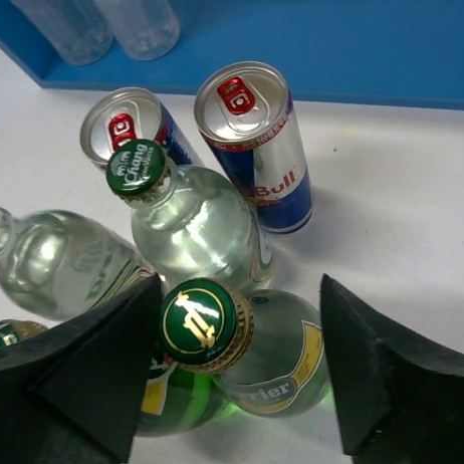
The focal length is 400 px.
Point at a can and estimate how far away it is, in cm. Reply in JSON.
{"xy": [243, 107], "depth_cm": 20.4}
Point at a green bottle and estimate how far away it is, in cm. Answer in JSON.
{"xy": [219, 340], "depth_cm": 12.0}
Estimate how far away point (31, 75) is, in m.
0.427
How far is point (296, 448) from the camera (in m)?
0.264
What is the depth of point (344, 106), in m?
0.345
